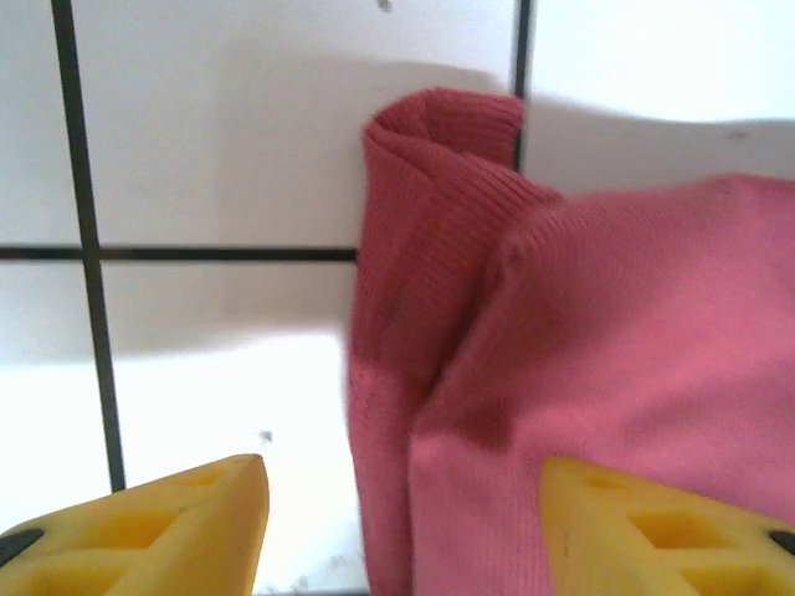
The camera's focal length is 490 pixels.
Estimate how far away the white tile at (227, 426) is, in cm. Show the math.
True size ≈ 5.7 cm
Edge pixels: (121, 430), (344, 423)
Size in the image = √((344 − 121)² + (430 − 423)²) = 223 px
Distance = focal length × true size / size in the image = 490 × 5.7 / 223 = 12.5 cm
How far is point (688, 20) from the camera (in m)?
0.115
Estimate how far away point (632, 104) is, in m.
0.118
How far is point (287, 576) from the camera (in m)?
0.139
